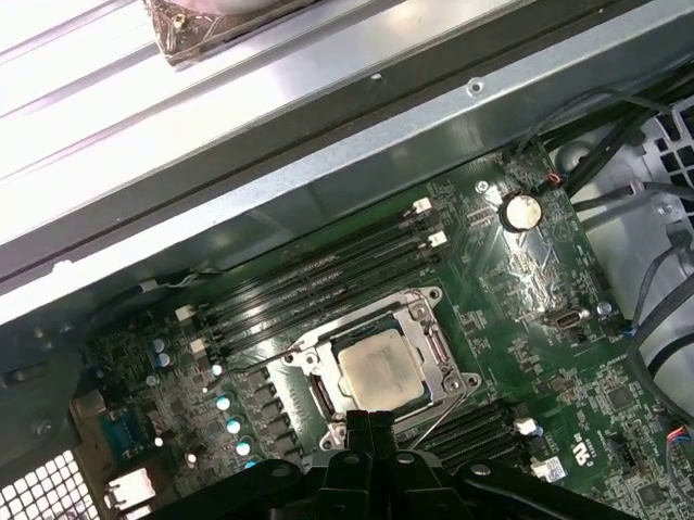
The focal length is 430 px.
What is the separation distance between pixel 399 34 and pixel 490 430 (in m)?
0.257

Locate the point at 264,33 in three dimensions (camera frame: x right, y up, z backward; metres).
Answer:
(-0.055, 0.153, -0.289)

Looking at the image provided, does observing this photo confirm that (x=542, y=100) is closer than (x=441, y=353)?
Yes

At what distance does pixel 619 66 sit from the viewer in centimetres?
18.4

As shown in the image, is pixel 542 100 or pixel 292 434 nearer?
pixel 542 100

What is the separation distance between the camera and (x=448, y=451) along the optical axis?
249 millimetres

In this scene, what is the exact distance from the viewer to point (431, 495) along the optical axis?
0.301ft

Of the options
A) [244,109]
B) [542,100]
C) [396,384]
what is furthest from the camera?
[244,109]

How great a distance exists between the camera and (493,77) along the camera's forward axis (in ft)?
0.356

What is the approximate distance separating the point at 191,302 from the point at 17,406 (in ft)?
0.326

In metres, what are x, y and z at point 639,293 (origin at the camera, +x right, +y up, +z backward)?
(0.176, -0.020, -0.258)

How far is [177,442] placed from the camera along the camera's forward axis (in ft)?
0.841

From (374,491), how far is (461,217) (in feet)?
0.604

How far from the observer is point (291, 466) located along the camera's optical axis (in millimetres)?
109

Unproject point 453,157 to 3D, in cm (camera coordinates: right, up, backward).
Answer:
(5.6, 5.4, -22.8)

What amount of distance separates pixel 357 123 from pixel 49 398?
0.189 m

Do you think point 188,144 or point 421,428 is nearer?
point 421,428

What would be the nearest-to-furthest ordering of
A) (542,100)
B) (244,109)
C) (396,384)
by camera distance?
(542,100) < (396,384) < (244,109)

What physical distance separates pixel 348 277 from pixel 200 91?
0.162m

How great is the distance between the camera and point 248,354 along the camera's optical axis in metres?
0.257

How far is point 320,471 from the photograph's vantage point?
112 mm

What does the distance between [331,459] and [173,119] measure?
25.7 cm

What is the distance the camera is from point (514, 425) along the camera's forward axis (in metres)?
0.238
